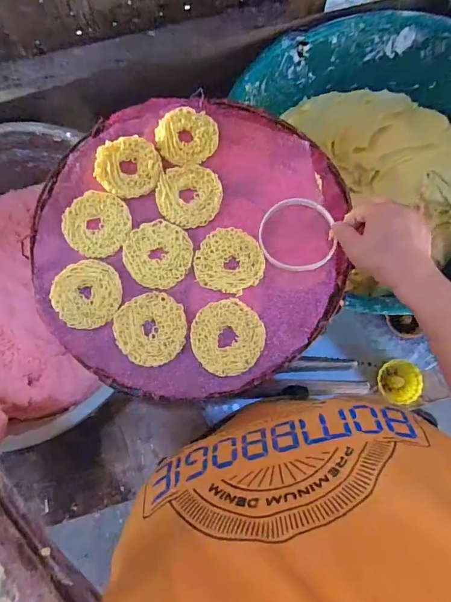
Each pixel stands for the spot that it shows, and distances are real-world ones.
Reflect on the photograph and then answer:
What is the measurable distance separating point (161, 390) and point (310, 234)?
24.7cm

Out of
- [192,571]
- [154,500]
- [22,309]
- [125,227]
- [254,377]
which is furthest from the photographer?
[22,309]

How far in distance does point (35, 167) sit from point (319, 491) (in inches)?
23.41

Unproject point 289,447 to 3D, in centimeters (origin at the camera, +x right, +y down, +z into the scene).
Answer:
(4.8, 11.1, 30.7)

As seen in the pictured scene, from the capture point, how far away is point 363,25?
0.57m

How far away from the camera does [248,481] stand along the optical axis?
28.8 centimetres

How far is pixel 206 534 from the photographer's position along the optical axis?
0.26 metres

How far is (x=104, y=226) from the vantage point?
479 millimetres

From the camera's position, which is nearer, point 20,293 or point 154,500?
point 154,500

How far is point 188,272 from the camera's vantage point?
0.46 m

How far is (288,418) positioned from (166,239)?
0.25 meters

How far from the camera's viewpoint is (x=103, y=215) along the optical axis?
48.2cm

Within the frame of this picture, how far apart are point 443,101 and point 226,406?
1.908ft

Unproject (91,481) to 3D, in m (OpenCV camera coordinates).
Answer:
(-0.192, 0.258, 0.577)

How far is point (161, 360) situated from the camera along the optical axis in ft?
1.47

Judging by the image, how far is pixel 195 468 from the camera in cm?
31.8

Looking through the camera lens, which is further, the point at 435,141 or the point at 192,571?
the point at 435,141

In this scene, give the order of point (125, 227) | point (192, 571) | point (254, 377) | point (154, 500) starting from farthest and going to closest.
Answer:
point (125, 227) → point (254, 377) → point (154, 500) → point (192, 571)

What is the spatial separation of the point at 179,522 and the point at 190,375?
0.18 metres

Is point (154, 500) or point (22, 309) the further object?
point (22, 309)

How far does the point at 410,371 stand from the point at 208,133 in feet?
1.43

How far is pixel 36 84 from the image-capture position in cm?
63.7

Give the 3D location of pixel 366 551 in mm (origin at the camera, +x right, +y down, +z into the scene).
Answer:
(75, 134, 215)
